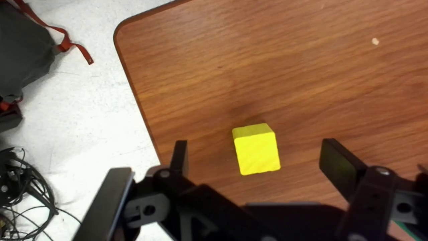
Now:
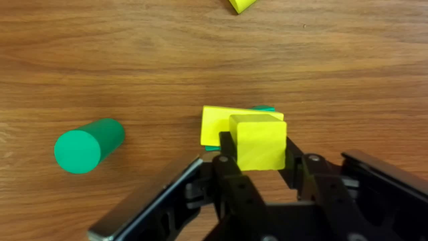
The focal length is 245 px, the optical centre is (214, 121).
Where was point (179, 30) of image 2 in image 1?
out of view
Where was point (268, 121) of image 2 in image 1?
moved
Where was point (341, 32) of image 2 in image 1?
out of view
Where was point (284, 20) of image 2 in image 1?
out of view
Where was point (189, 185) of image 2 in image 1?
on the gripper
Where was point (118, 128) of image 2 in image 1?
hidden
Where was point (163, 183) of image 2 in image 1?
on the gripper
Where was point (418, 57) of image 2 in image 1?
out of view
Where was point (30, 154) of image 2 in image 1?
hidden
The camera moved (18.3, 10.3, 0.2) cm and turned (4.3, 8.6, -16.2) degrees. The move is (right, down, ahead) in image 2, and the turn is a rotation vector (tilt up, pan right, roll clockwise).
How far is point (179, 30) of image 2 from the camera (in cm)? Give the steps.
Match in image 1: out of view, so can't triangulate
Depth by eye ≈ 21.8 cm
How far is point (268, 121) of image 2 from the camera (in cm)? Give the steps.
Match in image 1: it moved, so can't triangulate
Depth by eye ≈ 15.1 cm
